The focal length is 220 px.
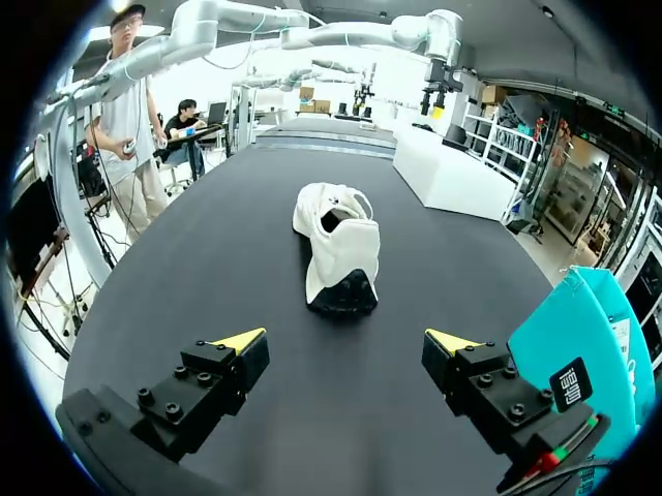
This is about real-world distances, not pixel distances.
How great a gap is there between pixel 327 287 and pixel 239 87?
2.13 metres

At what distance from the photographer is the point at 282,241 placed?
0.36 m

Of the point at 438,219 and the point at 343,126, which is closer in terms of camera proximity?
the point at 438,219

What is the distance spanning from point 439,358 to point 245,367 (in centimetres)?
8.5

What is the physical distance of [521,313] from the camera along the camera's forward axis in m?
0.29

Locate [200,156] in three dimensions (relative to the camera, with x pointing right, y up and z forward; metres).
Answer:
(-1.508, 1.009, 1.696)

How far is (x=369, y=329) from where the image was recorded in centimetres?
25.2

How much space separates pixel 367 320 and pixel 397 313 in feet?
0.14

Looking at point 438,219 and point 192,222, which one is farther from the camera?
point 438,219

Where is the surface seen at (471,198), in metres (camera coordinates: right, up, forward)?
(0.355, 0.159, 0.534)

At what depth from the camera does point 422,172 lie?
1.830 feet

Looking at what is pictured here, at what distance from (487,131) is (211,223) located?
496.2 centimetres

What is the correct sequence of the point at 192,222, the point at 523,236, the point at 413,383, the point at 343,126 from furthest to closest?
the point at 523,236 → the point at 343,126 → the point at 192,222 → the point at 413,383

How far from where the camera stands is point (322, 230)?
23.4 centimetres

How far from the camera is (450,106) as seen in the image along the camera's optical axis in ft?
11.45

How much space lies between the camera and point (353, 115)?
3263mm

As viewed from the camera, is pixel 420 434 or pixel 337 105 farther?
pixel 337 105

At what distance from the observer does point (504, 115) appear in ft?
7.70

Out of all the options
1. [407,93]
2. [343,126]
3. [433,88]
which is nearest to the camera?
[433,88]

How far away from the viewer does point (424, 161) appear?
54.2 centimetres

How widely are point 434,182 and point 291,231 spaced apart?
375 millimetres

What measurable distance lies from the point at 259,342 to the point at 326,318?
0.16 metres

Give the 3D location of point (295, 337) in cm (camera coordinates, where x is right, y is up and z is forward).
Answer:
(-5.8, -9.4, 22.9)
